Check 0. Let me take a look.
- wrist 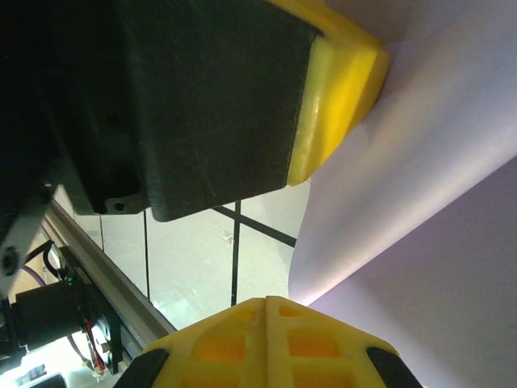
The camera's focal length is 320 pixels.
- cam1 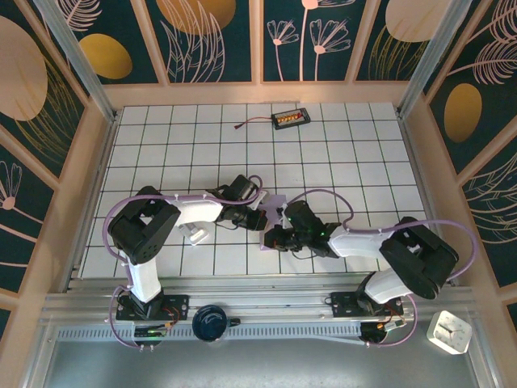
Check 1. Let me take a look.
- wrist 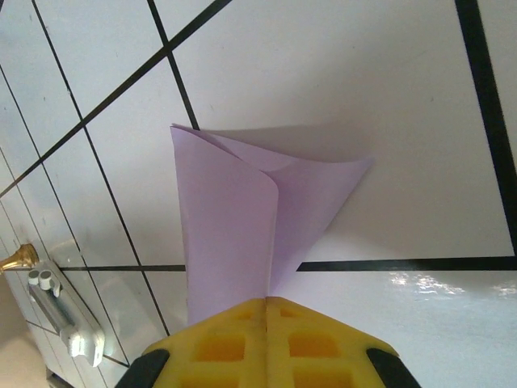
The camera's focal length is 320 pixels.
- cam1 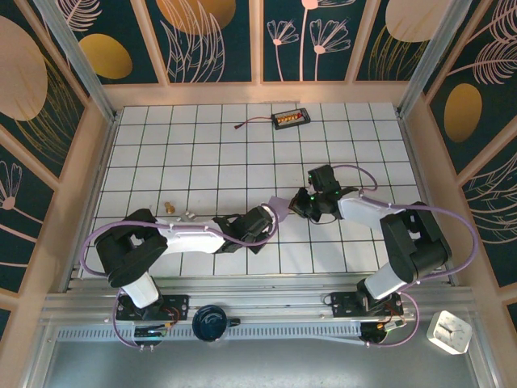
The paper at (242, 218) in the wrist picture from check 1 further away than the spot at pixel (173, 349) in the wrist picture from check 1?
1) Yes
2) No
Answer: 1
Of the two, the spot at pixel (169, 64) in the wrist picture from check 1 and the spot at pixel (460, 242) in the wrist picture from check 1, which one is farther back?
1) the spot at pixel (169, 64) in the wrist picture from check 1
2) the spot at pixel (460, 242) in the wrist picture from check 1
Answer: 1
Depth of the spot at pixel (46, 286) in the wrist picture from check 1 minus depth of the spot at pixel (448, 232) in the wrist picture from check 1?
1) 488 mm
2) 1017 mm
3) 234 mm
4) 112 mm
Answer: 3
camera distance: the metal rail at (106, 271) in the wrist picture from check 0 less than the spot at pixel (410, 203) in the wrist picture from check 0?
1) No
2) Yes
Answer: 1
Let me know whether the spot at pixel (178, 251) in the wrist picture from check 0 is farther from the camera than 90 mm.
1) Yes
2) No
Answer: 1
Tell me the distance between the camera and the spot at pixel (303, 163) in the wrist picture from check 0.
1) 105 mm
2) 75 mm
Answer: 2
